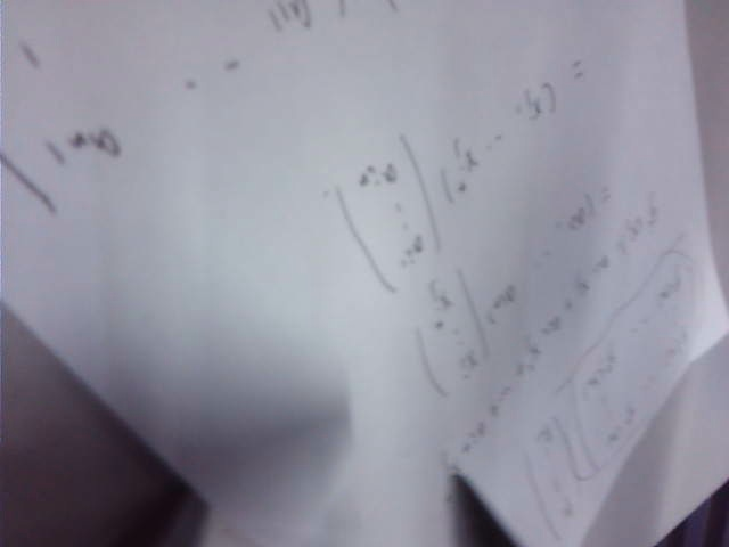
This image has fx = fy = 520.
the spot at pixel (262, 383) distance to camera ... 102 mm
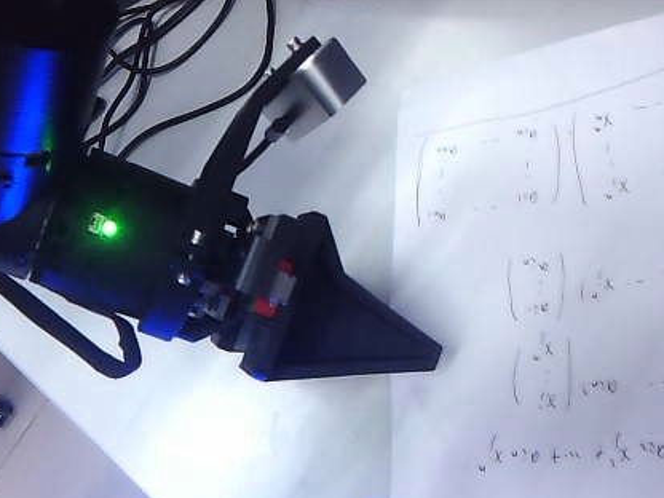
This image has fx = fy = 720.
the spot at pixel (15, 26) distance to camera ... 197 mm
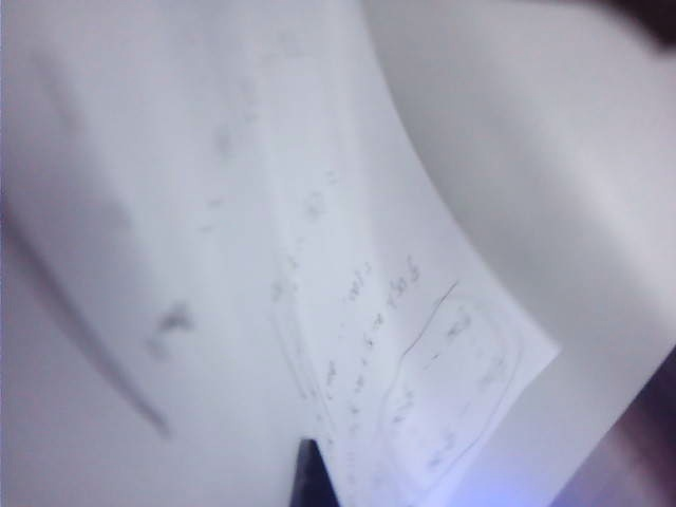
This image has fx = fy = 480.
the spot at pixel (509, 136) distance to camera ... 267 mm
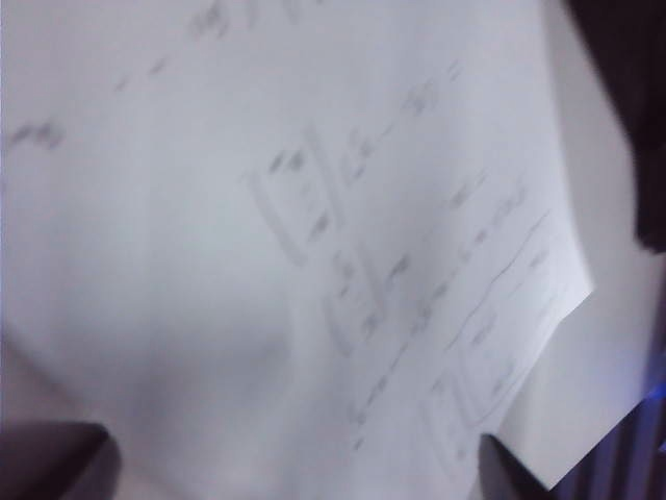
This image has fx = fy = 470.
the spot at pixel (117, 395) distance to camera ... 98 mm
